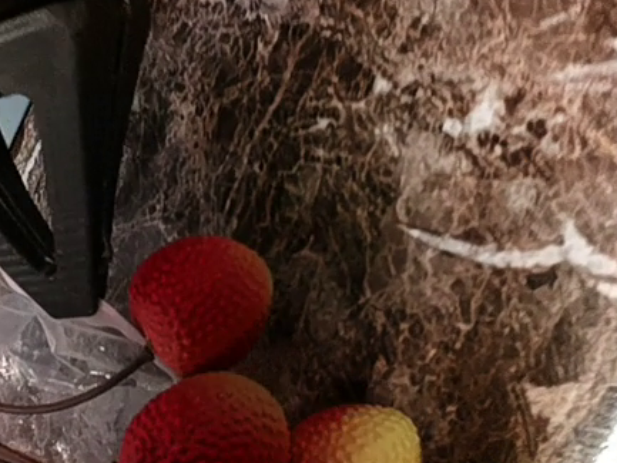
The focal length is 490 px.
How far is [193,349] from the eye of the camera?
0.352 feet

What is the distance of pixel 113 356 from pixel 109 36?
130 millimetres

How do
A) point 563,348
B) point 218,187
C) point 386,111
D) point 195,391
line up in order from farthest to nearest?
point 218,187, point 386,111, point 563,348, point 195,391

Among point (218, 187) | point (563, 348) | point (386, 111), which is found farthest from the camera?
point (218, 187)

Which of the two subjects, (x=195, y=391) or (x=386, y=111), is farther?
(x=386, y=111)

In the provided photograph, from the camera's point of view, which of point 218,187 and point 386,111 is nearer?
point 386,111

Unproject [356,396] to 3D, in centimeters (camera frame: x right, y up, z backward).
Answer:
(1.4, -4.8, -13.6)

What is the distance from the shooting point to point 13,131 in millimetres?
195

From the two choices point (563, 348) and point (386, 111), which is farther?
point (386, 111)

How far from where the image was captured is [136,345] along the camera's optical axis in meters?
0.165

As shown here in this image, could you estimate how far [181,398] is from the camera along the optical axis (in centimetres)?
9.1

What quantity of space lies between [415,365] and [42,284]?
0.331ft

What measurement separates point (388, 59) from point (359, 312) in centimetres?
7.4

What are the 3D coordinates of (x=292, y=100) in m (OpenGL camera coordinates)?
(-0.005, 0.040, -0.147)

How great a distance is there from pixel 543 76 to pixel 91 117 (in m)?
0.112

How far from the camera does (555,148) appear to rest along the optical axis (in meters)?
0.117

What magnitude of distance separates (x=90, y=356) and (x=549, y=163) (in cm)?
17.4

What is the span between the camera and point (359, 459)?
3.66 inches

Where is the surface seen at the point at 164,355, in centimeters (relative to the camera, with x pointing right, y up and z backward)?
(-3.4, -3.0, -11.1)

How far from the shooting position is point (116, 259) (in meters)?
0.173

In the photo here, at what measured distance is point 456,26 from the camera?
0.128 metres

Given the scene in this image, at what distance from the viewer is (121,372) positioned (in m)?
0.169

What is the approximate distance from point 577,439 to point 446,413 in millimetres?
38
